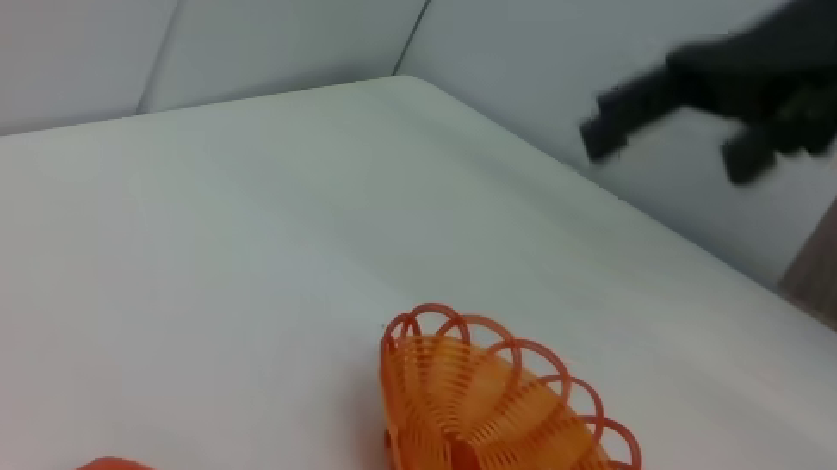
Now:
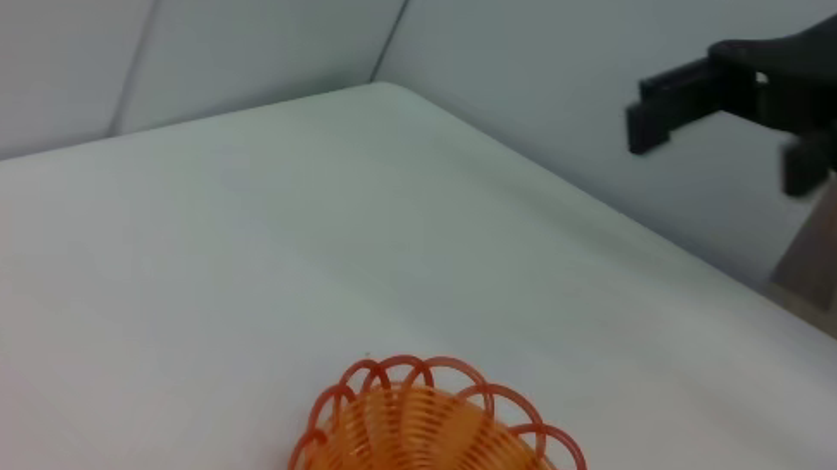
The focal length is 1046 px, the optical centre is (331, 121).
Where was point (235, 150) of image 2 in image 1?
[258, 132]
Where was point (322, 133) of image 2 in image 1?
[344, 120]
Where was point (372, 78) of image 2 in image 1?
[395, 70]
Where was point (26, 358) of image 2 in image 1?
[55, 311]
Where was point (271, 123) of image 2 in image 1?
[294, 108]
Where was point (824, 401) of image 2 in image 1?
[829, 395]
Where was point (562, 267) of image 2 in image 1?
[575, 256]
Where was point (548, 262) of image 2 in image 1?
[561, 251]
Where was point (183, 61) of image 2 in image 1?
[211, 43]
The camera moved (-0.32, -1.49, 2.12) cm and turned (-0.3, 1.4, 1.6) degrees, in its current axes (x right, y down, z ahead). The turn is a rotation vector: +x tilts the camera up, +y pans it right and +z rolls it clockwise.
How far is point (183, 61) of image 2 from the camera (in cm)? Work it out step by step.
Match in image 1: (211, 43)
Lens distortion: small
Without the rotation = (211, 43) rotated by (0.3, -1.4, -1.6) degrees = (183, 41)
Shift in y = 41 - 61 = -20 px
Pixels from centre = 41 - 121 = -80 px
Depth = (focal length * move down - pixels from centre * move ahead) / shift = (1046 * (-1.49) - (-80) * 2.12) / (-20) = (-1558.54 - (-169.6)) / (-20) = -1388.94 / (-20) = 69.4 cm
